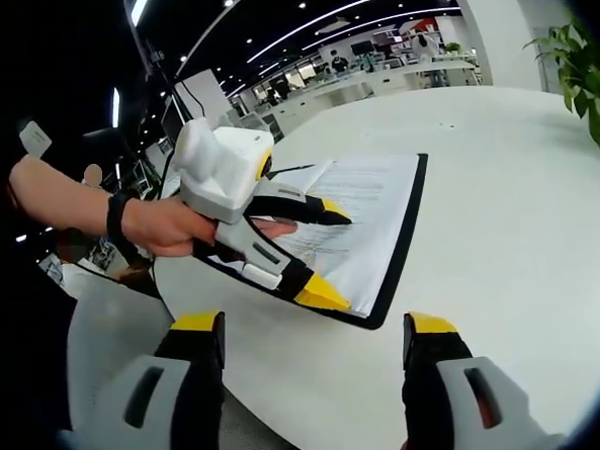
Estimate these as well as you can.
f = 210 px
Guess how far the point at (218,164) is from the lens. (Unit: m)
Approximately 0.147 m.

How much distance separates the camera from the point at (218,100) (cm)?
Approximately 394.9 cm.

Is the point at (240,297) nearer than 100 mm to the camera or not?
No.

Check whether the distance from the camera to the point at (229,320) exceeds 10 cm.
Yes.

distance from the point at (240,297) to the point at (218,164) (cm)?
Approximately 19.3 cm.

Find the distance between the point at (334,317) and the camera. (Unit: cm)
Approximately 19.2 cm.

